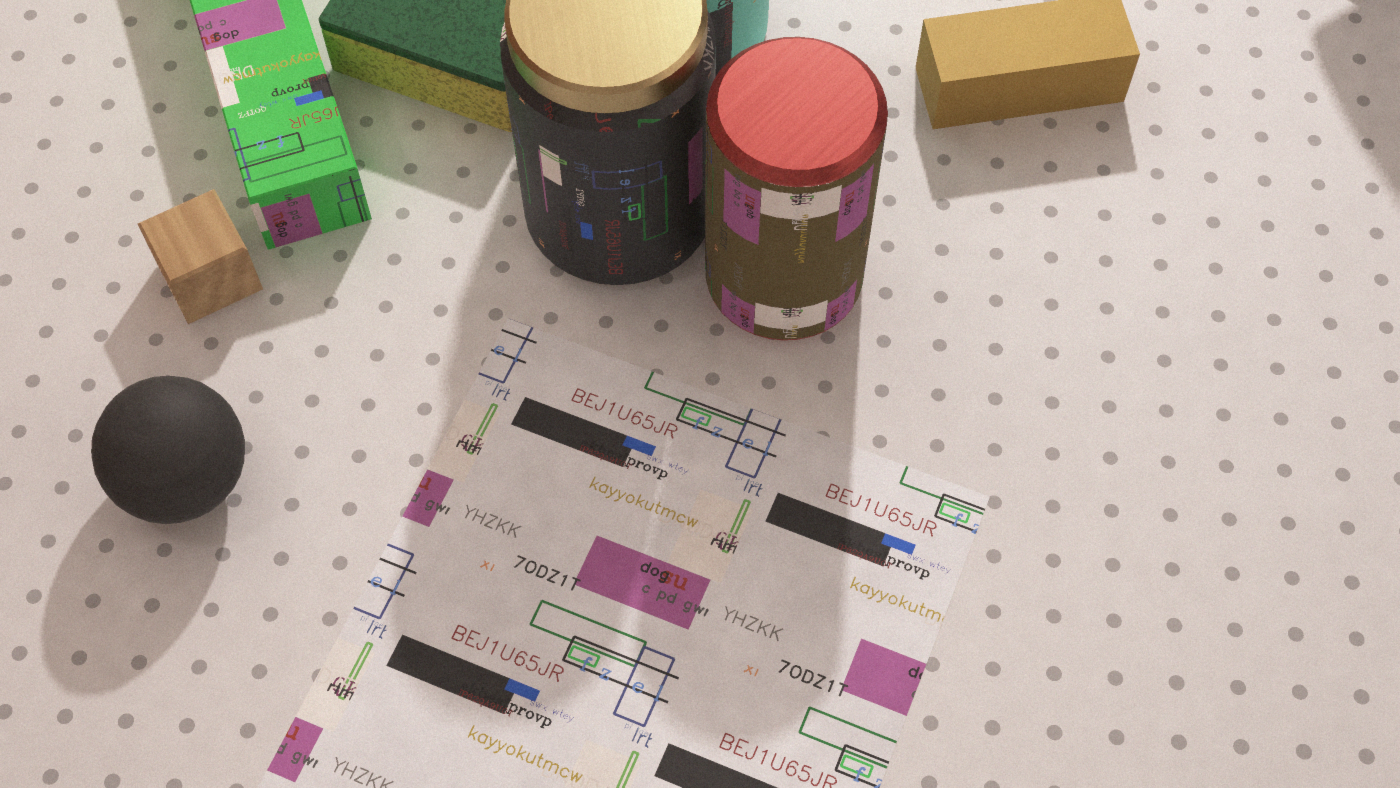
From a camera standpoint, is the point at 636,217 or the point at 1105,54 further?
the point at 1105,54

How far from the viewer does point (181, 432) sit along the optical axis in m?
0.696

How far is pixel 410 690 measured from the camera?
707 millimetres

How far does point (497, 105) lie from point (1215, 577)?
13.94 inches

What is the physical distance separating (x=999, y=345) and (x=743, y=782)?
0.212 meters

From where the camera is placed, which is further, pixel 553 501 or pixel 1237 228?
pixel 1237 228

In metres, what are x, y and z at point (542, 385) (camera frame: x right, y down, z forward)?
(-0.064, -0.003, 0.766)

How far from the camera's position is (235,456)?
2.343 feet

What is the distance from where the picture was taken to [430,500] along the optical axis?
0.743 m

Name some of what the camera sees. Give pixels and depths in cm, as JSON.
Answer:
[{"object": "cube", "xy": [201, 256], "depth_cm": 75.5}, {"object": "ball", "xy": [168, 449], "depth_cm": 69.4}]

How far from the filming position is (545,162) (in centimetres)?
71.6

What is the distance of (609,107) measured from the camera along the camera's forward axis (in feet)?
2.218

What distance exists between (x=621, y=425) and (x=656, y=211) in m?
0.088

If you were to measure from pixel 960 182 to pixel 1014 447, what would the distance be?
0.417ft

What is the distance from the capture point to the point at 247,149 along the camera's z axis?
2.530ft

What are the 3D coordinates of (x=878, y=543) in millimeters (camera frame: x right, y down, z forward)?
(70, 58, 734)

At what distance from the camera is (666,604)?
723mm
